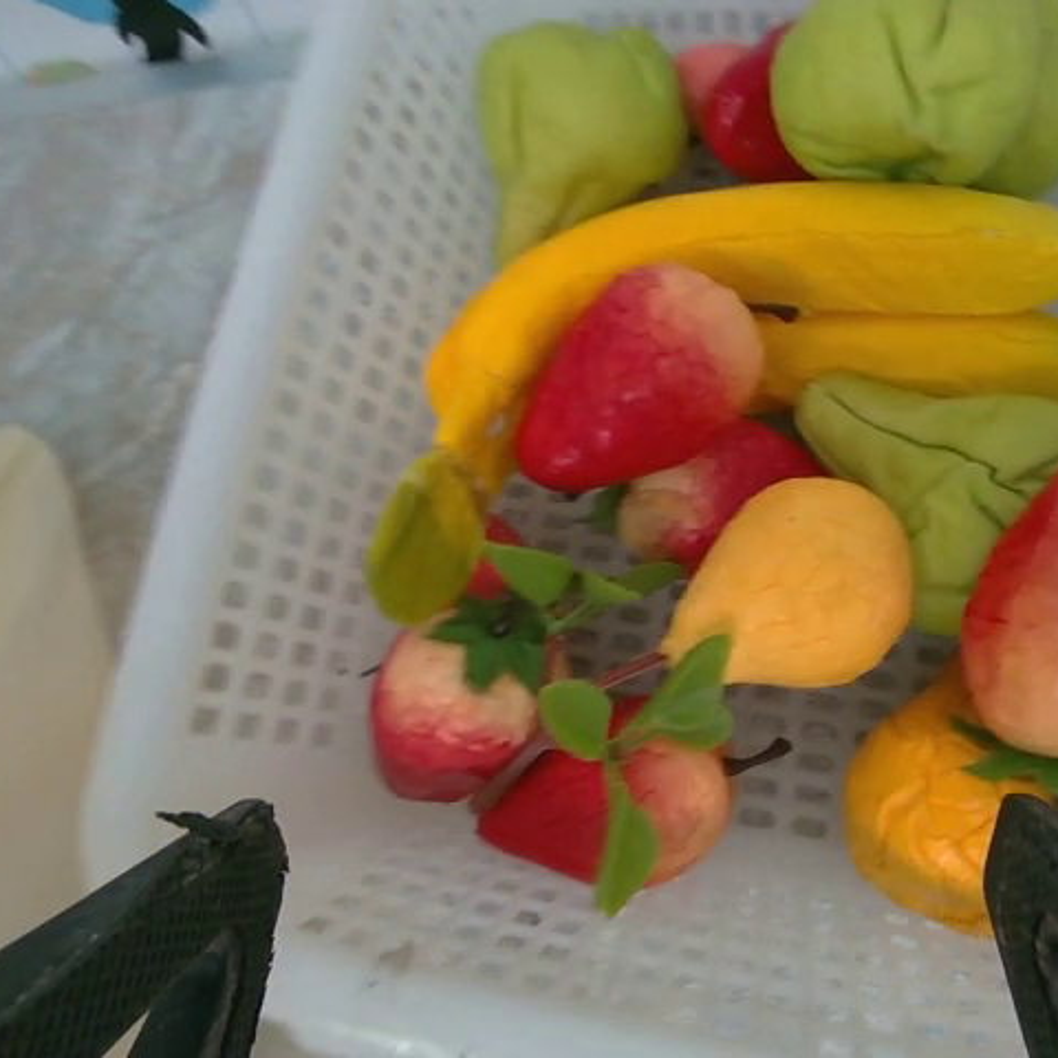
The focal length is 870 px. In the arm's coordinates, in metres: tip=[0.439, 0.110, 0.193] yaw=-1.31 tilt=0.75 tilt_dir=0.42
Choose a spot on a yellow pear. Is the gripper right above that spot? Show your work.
Yellow pear: pixel (807, 585)
Spot straight below the gripper: (706, 811)
Gap right in the image ≈ 0.026 m
Gap up in the image ≈ 0.052 m
Image right, in the arm's axes = (cos(yaw), sin(yaw)) = (cos(-1.31), sin(-1.31)) = (0.258, -0.966)
Image up, in the arm's axes = (-sin(yaw), cos(yaw)) = (0.966, 0.258)
Move = gap right · image right + gap up · image up = 0.026 · (0.258, -0.966) + 0.052 · (0.966, 0.258) = (0.057, -0.012) m
Target = tip + move = (0.439, 0.110) + (0.057, -0.012) = (0.496, 0.098) m
Distance to move = √(0.057² + (-0.012)²) = 0.058 m
Lined up (within 0.02 m)? 0.058 ≥ 0.02, so no
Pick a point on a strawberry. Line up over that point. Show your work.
Strawberry: pixel (642, 375)
Spot straight below the gripper: (706, 811)
Gap right in the image ≈ -0.011 m
Gap up in the image ≈ 0.106 m
Image right, in the arm's axes = (cos(yaw), sin(yaw)) = (cos(-1.31), sin(-1.31)) = (0.258, -0.966)
Image up, in the arm's axes = (-sin(yaw), cos(yaw)) = (0.966, 0.258)
Move = gap right · image right + gap up · image up = -0.011 · (0.258, -0.966) + 0.106 · (0.966, 0.258) = (0.100, 0.038) m
Target = tip + move = (0.439, 0.110) + (0.100, 0.038) = (0.539, 0.148) m
Distance to move = √(0.100² + 0.038²) = 0.107 m
Lined up before the move (within 0.02 m)? 0.107 ≥ 0.02, so no
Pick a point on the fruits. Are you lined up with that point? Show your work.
Fruits: pixel (785, 505)
Spot straight below the gripper: (706, 811)
Gap right in the image ≈ 0.022 m
Gap up in the image ≈ 0.072 m
Image right, in the arm's axes = (cos(yaw), sin(yaw)) = (cos(-1.31), sin(-1.31)) = (0.258, -0.966)
Image up, in the arm's axes = (-sin(yaw), cos(yaw)) = (0.966, 0.258)
Move = gap right · image right + gap up · image up = 0.022 · (0.258, -0.966) + 0.072 · (0.966, 0.258) = (0.075, -0.003) m
Target = tip + move = (0.439, 0.110) + (0.075, -0.003) = (0.514, 0.107) m
Distance to move = √(0.075² + (-0.003)²) = 0.075 m
Lined up (within 0.02 m)? 0.075 ≥ 0.02, so no
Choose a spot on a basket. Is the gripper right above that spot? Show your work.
Basket: pixel (278, 439)
Spot straight below the gripper: (706, 811)
Gap right in the image ≈ -0.107 m
Gap up in the image ≈ 0.094 m
Image right, in the arm's axes = (cos(yaw), sin(yaw)) = (cos(-1.31), sin(-1.31)) = (0.258, -0.966)
Image up, in the arm's axes = (-sin(yaw), cos(yaw)) = (0.966, 0.258)
Move = gap right · image right + gap up · image up = -0.107 · (0.258, -0.966) + 0.094 · (0.966, 0.258) = (0.063, 0.128) m
Target = tip + move = (0.439, 0.110) + (0.063, 0.128) = (0.502, 0.238) m
Distance to move = √(0.063² + 0.128²) = 0.143 m
Lined up (within 0.02 m)? 0.143 ≥ 0.02, so no
